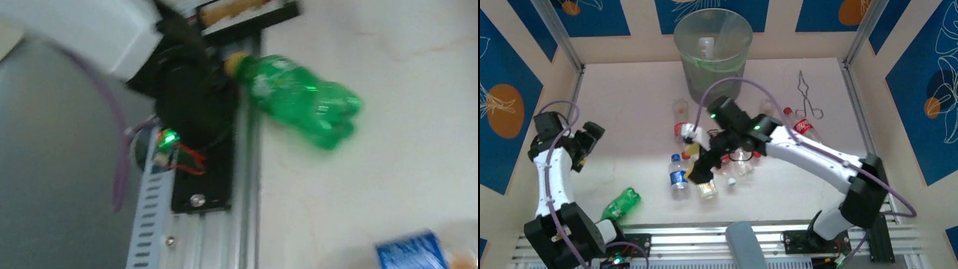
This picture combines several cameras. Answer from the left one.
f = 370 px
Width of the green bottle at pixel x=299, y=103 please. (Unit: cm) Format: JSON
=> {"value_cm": 6.0}
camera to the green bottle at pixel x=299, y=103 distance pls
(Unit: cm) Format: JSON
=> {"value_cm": 34.4}
